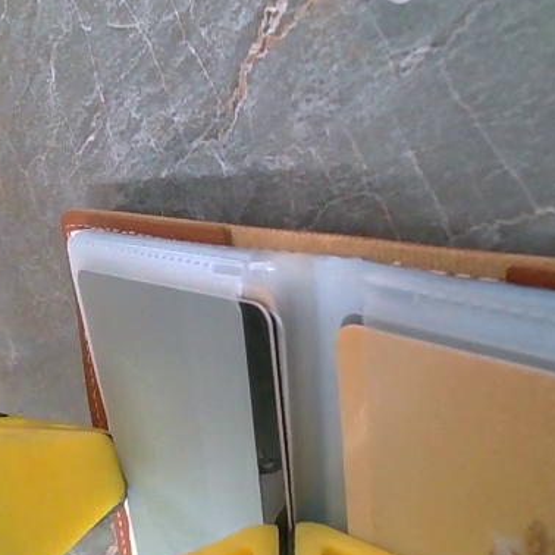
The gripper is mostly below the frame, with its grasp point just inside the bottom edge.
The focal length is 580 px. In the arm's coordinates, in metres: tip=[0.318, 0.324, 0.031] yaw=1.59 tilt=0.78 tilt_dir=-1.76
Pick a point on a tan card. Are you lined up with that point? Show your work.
Tan card: pixel (517, 473)
Where the gripper would land if it went straight down: (337, 519)
Error right in the image ≈ 0.034 m
Error up in the image ≈ 0.028 m
Image right, in the arm's axes = (cos(yaw), sin(yaw)) = (cos(1.59), sin(1.59)) = (-0.019, 1.000)
Image up, in the arm's axes = (-sin(yaw), cos(yaw)) = (-1.000, -0.019)
Move = error right × image right + error up × image up = 0.034 × (-0.019, 1.000) + 0.028 × (-1.000, -0.019) = (-0.029, 0.033) m
New position = tip + move = (0.318, 0.324) + (-0.029, 0.033) = (0.289, 0.357) m
Distance to move = √((-0.029)² + 0.033²) = 0.044 m
Lined up (within 0.02 m)? 0.044 ≥ 0.02, so no
